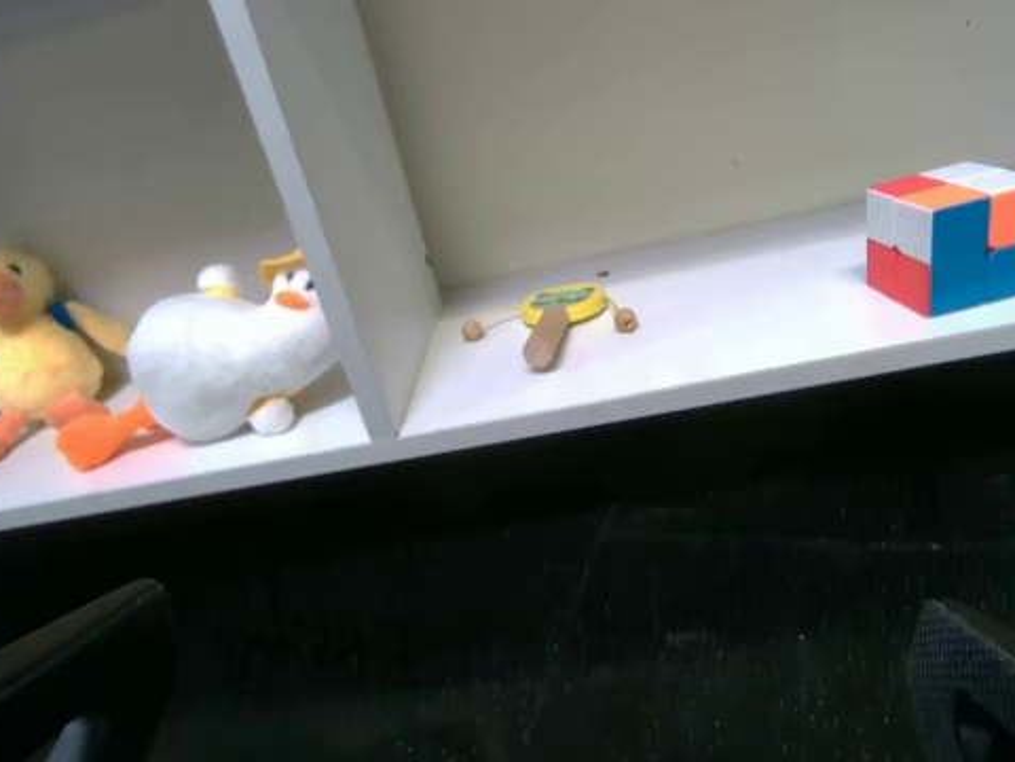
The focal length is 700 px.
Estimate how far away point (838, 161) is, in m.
0.457
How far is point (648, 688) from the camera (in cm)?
27.8
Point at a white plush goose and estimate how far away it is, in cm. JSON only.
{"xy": [225, 363], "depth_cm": 33.8}
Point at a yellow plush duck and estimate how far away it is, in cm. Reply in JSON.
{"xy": [17, 346], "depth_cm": 42.3}
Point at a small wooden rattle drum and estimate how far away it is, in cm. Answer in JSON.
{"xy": [555, 320], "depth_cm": 37.7}
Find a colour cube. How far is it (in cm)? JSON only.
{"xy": [956, 236], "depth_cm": 28.9}
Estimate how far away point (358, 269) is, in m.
0.315
